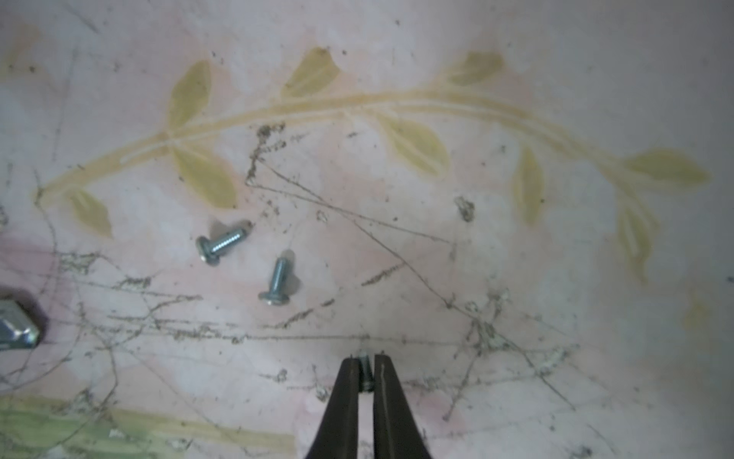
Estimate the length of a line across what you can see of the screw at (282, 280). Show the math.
Real size ≈ 1.6 cm
Edge pixels: (270, 304), (289, 267)
Size in pixels = √((289 − 270)² + (304 − 267)²) = 42 px
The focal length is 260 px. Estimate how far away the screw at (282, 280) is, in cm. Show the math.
Distance from the camera = focal length × real size / size in pixels = 260 × 1.6 / 42 = 9.9 cm
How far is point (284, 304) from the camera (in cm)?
10.3
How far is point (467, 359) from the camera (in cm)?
10.3
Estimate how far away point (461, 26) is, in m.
0.087
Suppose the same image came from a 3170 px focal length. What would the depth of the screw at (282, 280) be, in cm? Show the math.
Distance from the camera = focal length × real size / size in pixels = 3170 × 1.6 / 42 = 120.8 cm
